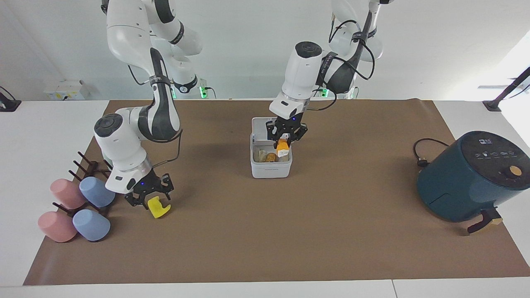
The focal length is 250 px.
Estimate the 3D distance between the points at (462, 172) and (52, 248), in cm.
130.7
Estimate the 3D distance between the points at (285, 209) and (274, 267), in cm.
20.0
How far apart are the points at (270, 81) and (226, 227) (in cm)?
134.5
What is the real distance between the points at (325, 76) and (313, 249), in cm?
55.0
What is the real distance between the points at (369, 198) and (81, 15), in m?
1.84
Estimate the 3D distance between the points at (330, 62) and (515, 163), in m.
0.62
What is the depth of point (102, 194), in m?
0.86
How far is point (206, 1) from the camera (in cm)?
146.2
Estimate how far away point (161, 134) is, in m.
0.69
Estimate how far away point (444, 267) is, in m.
0.82
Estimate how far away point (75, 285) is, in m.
0.76
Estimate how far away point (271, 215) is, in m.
0.91
